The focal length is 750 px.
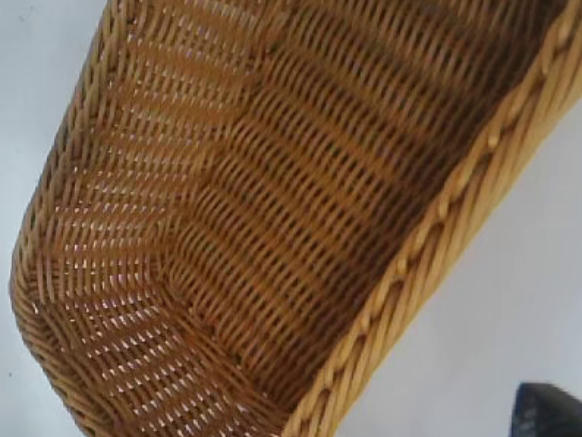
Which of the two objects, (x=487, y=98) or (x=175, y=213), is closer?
(x=487, y=98)

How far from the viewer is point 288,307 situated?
36.1 centimetres

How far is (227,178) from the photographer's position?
385 millimetres

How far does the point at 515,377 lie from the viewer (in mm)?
302

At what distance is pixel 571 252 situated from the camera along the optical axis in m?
0.289

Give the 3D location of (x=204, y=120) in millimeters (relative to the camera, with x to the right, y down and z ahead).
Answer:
(-44, -50, 383)

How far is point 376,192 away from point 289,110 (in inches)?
2.44

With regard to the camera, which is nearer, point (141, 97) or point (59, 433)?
point (141, 97)

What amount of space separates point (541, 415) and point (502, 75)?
210 millimetres

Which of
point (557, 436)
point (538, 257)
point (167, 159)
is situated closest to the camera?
point (557, 436)

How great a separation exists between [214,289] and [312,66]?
124 mm

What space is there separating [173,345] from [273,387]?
2.26 inches

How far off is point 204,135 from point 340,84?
8.2cm

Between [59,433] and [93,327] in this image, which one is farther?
[59,433]

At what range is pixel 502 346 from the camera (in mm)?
305

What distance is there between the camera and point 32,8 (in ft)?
1.635

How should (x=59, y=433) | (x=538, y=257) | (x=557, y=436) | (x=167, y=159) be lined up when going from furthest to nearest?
(x=59, y=433), (x=167, y=159), (x=538, y=257), (x=557, y=436)

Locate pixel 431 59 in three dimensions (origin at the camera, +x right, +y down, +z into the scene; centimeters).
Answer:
(5.8, -6.6, 31.9)

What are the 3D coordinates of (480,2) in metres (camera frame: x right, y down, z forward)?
(0.074, -0.085, 0.307)

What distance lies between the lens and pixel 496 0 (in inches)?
11.97

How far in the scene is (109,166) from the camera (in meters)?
0.365

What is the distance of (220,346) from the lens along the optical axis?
38.5 cm

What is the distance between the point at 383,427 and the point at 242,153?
14.8 cm
